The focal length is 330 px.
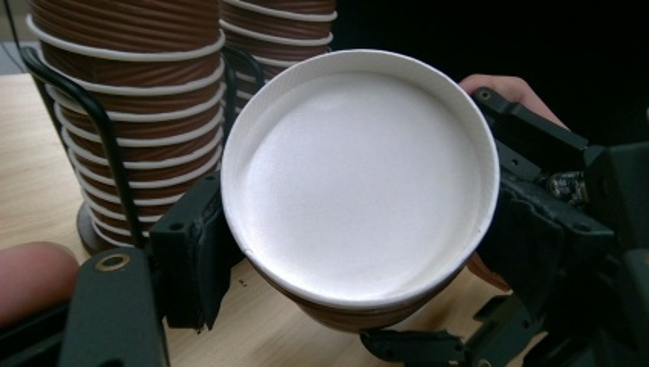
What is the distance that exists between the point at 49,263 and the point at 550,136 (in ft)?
0.602

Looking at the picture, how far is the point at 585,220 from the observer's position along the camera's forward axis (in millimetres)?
70

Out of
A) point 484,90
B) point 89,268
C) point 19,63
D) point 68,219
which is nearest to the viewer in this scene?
point 89,268

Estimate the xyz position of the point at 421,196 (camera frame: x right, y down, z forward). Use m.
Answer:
(0.026, 0.003, 0.089)

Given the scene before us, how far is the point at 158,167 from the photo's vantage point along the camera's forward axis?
0.596ft

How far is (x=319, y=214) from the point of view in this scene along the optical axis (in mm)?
90

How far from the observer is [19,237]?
22.3 cm

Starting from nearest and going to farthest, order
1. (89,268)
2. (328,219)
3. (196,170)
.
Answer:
(89,268) < (328,219) < (196,170)

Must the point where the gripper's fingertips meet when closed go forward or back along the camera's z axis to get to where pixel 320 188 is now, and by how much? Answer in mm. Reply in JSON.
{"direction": "back", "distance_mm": 21}

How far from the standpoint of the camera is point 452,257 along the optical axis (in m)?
0.080

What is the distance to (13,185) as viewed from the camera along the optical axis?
0.258 metres

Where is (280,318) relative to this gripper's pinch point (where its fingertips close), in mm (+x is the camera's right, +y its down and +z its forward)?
(-38, 80, 101)

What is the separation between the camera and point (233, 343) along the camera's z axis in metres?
0.196

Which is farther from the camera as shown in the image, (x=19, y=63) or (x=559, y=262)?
(x=19, y=63)

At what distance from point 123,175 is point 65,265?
113 millimetres

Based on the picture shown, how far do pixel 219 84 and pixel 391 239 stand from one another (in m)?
0.152

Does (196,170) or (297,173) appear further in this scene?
(196,170)

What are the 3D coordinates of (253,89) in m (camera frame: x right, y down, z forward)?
(-0.050, -0.067, 0.235)

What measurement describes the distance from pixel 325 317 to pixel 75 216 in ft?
0.810

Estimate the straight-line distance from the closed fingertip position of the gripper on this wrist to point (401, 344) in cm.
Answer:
6.6

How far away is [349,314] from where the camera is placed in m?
0.076

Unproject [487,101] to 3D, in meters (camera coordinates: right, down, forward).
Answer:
(0.079, -0.040, 0.161)

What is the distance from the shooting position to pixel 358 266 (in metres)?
0.084

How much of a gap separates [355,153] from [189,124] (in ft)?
0.400

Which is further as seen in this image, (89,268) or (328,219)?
(328,219)

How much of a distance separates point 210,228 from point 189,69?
0.115 metres

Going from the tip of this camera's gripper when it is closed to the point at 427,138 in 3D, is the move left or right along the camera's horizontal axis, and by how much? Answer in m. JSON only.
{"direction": "right", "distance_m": 0.019}
